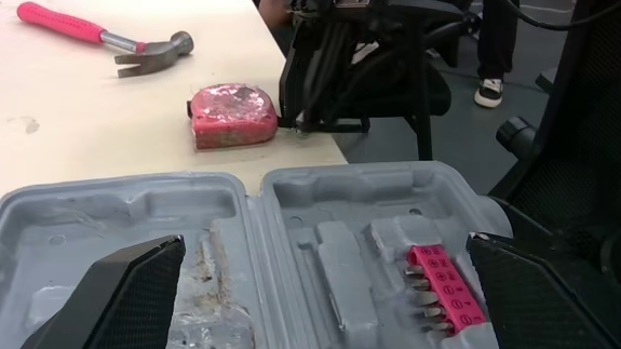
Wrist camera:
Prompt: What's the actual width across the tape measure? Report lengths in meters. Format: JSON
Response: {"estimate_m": 0.058}

